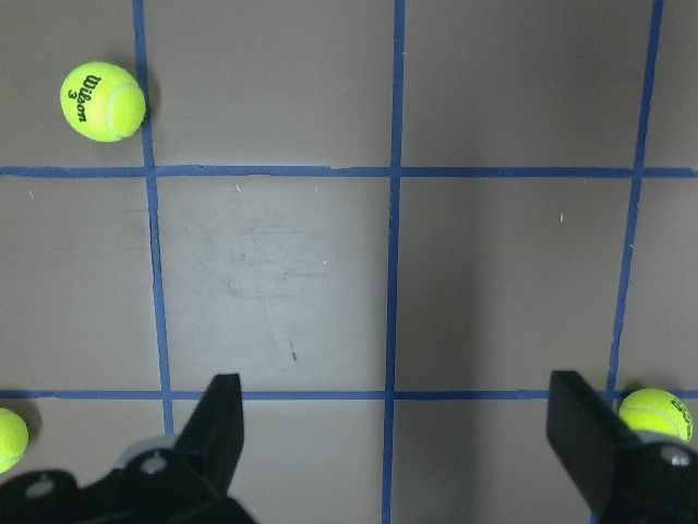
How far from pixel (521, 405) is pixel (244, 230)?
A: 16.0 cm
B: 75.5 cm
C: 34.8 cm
C
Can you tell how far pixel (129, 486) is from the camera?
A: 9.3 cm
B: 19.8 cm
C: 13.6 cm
A
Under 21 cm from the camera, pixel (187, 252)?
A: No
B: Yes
A
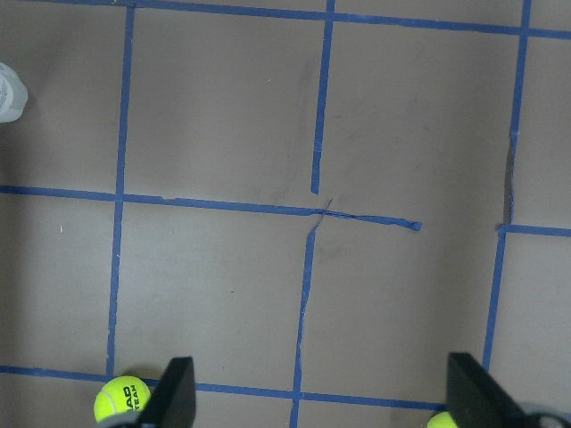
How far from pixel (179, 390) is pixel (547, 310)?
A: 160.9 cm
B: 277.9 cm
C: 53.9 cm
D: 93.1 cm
C
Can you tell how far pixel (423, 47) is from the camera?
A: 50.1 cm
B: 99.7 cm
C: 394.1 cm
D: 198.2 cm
A
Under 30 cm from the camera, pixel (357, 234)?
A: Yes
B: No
B
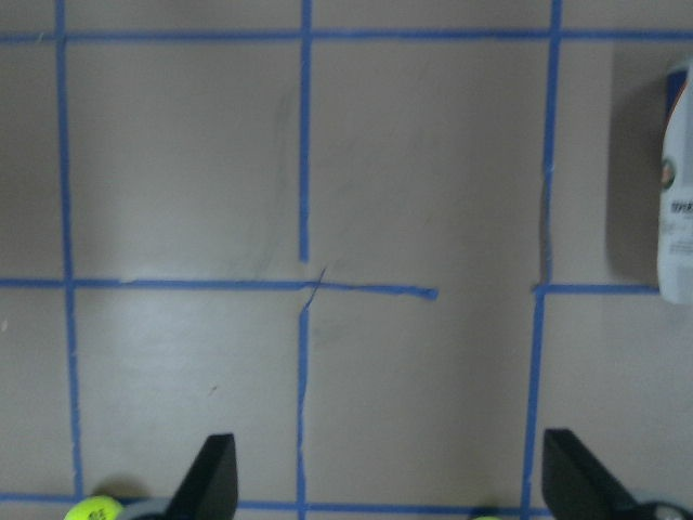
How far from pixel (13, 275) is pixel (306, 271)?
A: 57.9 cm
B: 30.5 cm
B
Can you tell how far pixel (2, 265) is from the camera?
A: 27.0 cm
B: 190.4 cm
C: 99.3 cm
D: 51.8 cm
D
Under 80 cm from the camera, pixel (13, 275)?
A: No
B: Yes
B
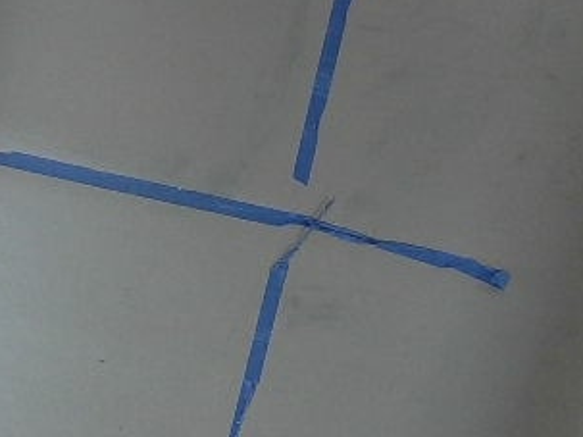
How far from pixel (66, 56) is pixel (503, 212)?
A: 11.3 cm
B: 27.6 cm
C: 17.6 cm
B
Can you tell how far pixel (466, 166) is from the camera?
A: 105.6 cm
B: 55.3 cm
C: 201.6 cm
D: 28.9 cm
B
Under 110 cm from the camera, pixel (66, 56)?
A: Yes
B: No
A
